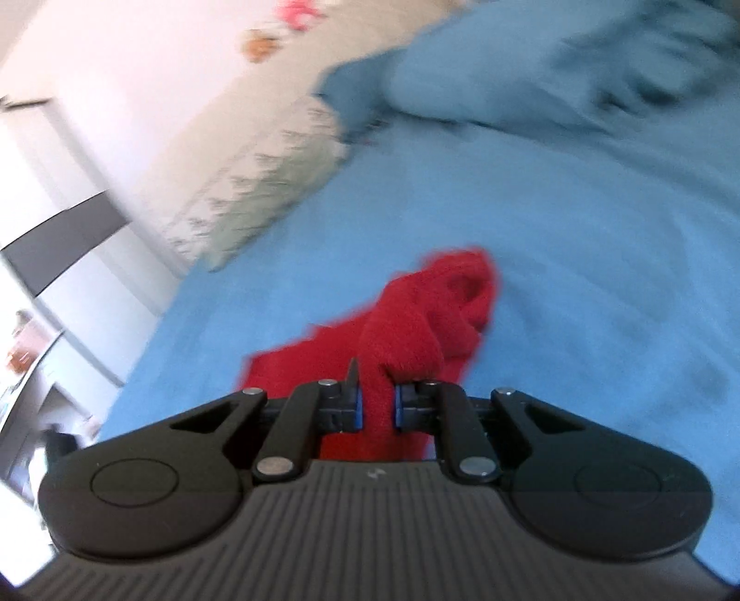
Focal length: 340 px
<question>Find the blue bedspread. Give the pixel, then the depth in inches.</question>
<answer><601, 258>, 7.7 inches</answer>
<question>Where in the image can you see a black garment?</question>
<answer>I don't see any black garment in this image.</answer>
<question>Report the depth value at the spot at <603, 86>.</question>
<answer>About 9.8 inches</answer>
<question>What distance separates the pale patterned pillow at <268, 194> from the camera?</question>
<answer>About 42.5 inches</answer>
